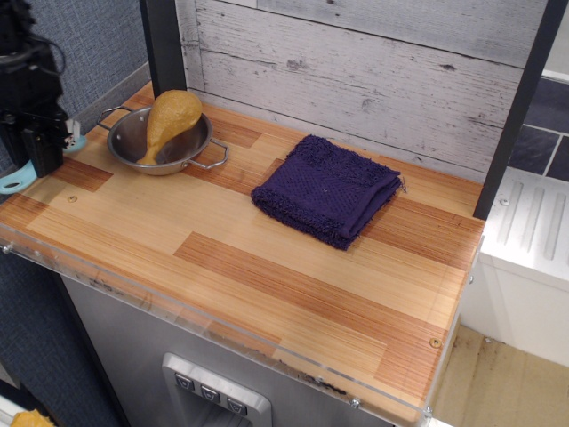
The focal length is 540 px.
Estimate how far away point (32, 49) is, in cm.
42.9
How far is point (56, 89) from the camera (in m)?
0.464
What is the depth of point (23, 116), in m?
0.463
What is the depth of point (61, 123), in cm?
43.7
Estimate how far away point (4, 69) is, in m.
0.416
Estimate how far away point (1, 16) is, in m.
0.396
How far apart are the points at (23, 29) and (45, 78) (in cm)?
4.5
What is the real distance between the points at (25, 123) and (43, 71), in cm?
4.6
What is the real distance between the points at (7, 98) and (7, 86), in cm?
1.2
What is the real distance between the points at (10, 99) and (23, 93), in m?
0.011
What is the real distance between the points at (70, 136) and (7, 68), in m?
0.068
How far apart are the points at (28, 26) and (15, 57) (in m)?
0.030
